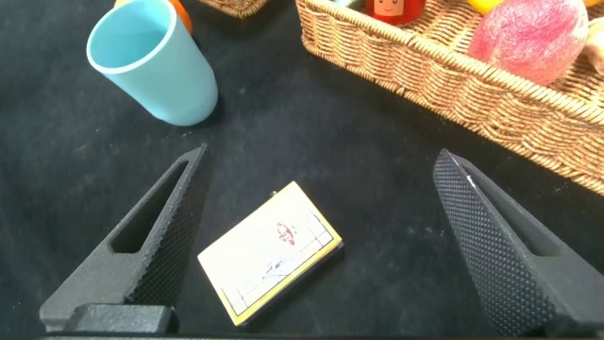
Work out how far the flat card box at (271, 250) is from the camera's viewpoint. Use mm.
230mm.

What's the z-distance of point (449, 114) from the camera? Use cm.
25.4cm.

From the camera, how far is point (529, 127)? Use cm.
20.9cm.

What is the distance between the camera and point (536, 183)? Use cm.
22.4cm.

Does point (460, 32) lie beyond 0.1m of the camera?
Yes.

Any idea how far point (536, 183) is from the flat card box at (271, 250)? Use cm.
20.3cm.

